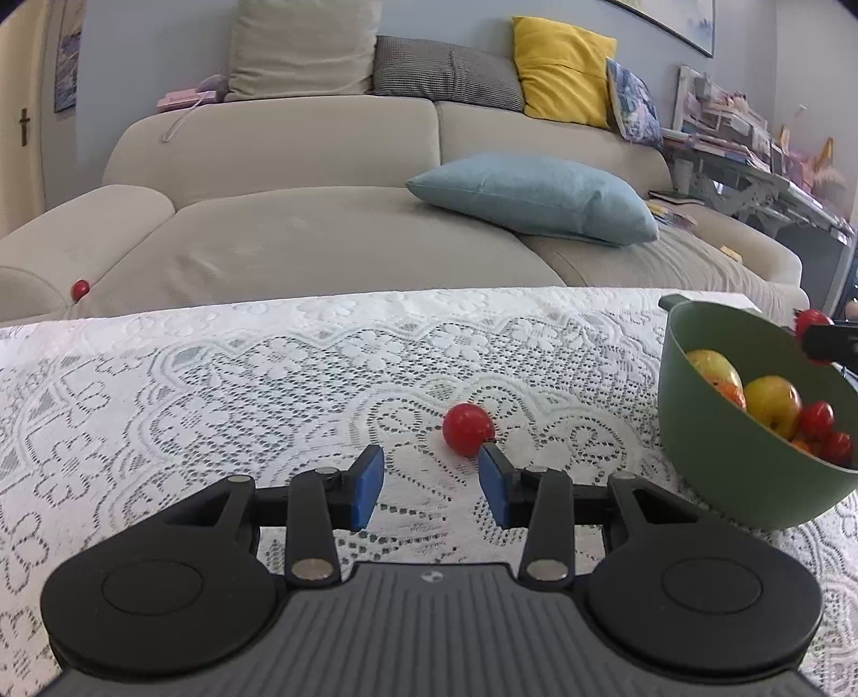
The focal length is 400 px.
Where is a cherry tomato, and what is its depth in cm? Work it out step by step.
Location: (466, 427)
Edge pixels: (449, 445), (485, 411)
Size in pixels = sqrt((485 - 449)**2 + (445 - 411)**2) = 50 px
True size ~ 2.8 cm
Depth = focal length * true size / size in pixels = 400 * 2.8 / 50 = 22.4 cm
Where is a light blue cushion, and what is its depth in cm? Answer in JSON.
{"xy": [529, 194], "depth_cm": 62.2}
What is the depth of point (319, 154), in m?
0.933
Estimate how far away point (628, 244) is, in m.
0.631
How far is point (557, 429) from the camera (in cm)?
25.5
